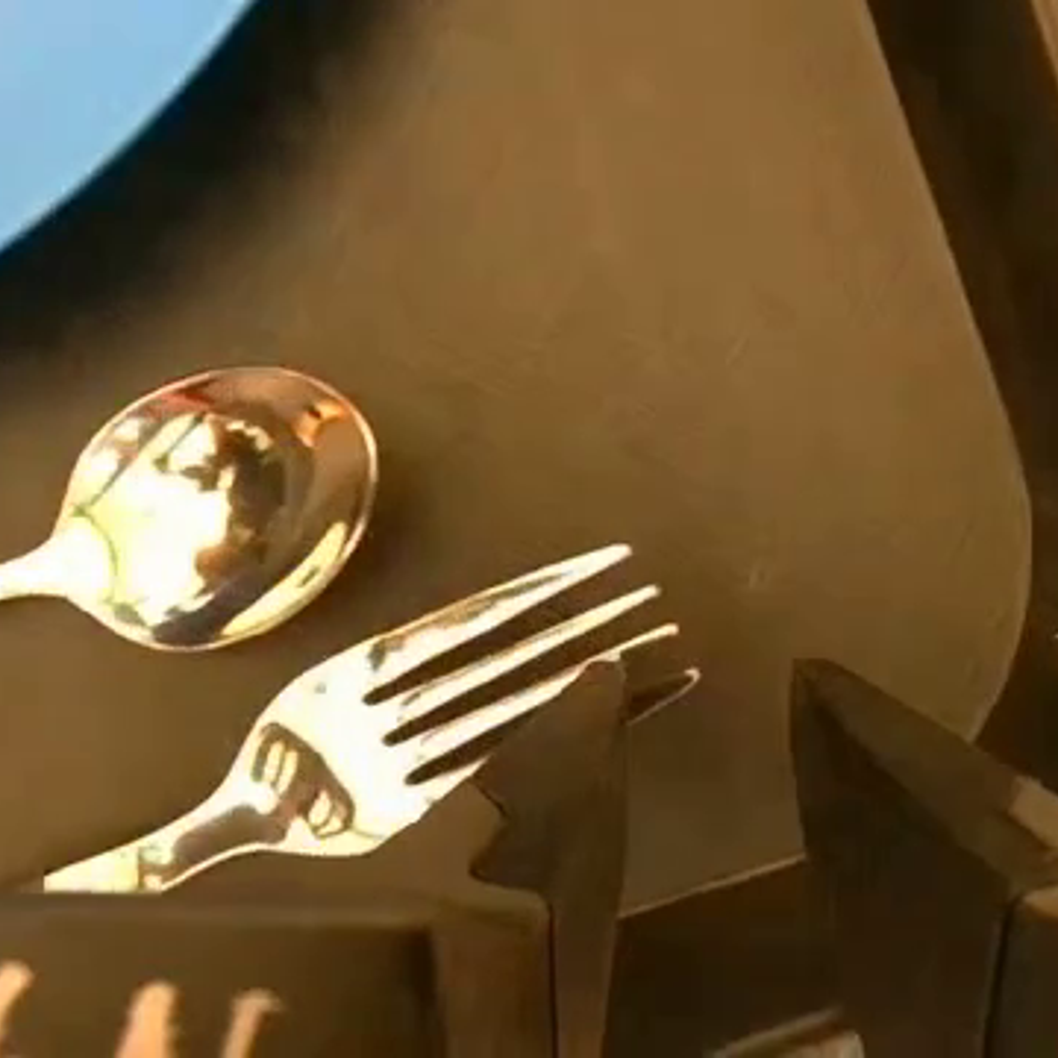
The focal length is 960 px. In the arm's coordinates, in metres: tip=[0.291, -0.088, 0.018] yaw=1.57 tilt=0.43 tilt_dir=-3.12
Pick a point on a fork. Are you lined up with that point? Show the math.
Fork: at (351, 762)
Spot straight below the gripper: (691, 695)
Offset right in the image ≈ -0.044 m
Offset up in the image ≈ -0.009 m
Image right, in the arm's axes = (cos(yaw), sin(yaw)) = (cos(1.57), sin(1.57)) = (0.001, 1.000)
Image up, in the arm's axes = (-sin(yaw), cos(yaw)) = (-1.000, 0.001)
Move = offset right · image right + offset up · image up = -0.044 · (0.001, 1.000) + (-0.009) · (-1.000, 0.001) = (0.009, -0.044) m
Goal = tip + move = (0.291, -0.088) + (0.009, -0.044) = (0.300, -0.132) m
Length of the move = √(0.009² + (-0.044)²) = 0.045 m
Lined up (within 0.02 m)? 0.045 ≥ 0.02, so no
